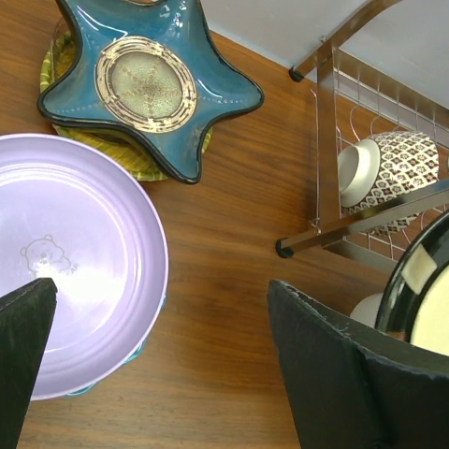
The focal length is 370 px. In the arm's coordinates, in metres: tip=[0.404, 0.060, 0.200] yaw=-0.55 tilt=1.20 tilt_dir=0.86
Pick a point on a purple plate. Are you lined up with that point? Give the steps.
Purple plate: pixel (26, 243)
Spot straight below the gripper: (88, 318)
Offset right in the image ≈ -0.053 m
Offset up in the image ≈ 0.056 m
Image right, in the arm's axes = (cos(yaw), sin(yaw)) = (cos(-0.55), sin(-0.55)) = (0.853, -0.523)
Image up, in the arm's axes = (-sin(yaw), cos(yaw)) = (0.523, 0.853)
Move = offset right × image right + offset up × image up = -0.053 × (0.853, -0.523) + 0.056 × (0.523, 0.853) = (-0.016, 0.075) m
New position = tip + move = (0.404, 0.060) + (-0.016, 0.075) = (0.388, 0.135) m
Length of the move = √((-0.016)² + 0.075²) = 0.077 m
Lined up (within 0.02 m)? 0.077 ≥ 0.02, so no
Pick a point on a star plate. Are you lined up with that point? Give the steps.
Star plate: pixel (157, 84)
Spot straight below the gripper: (88, 318)
Offset right in the image ≈ 0.046 m
Offset up in the image ≈ 0.225 m
Image right, in the arm's axes = (cos(yaw), sin(yaw)) = (cos(-0.55), sin(-0.55)) = (0.853, -0.523)
Image up, in the arm's axes = (-sin(yaw), cos(yaw)) = (0.523, 0.853)
Move = offset right × image right + offset up × image up = 0.046 × (0.853, -0.523) + 0.225 × (0.523, 0.853) = (0.157, 0.168) m
New position = tip + move = (0.404, 0.060) + (0.157, 0.168) = (0.561, 0.228) m
Length of the move = √(0.157² + 0.168²) = 0.230 m
Lined up (within 0.02 m)? 0.230 ≥ 0.02, so no
